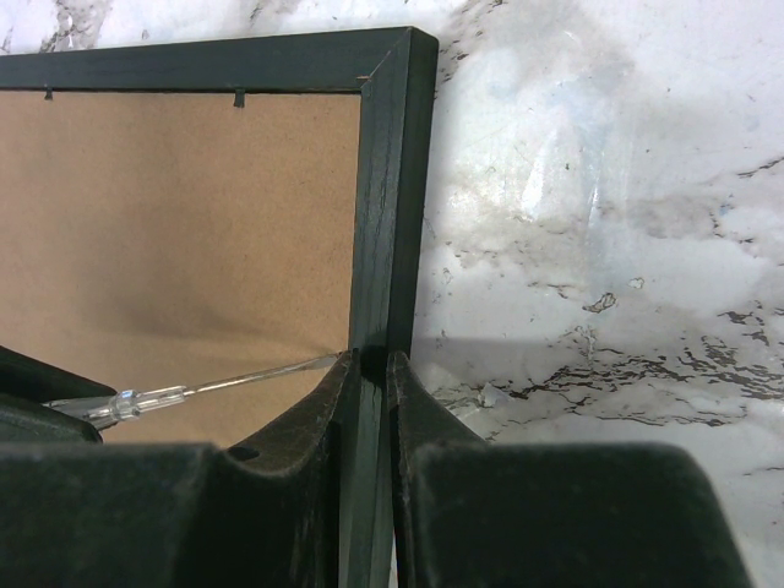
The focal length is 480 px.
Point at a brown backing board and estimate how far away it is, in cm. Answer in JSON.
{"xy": [178, 226], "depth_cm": 20.0}
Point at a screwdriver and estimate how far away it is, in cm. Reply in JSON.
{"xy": [104, 410], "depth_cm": 15.8}
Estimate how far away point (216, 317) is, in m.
0.20
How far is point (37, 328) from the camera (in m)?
0.30
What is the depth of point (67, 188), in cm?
24.2
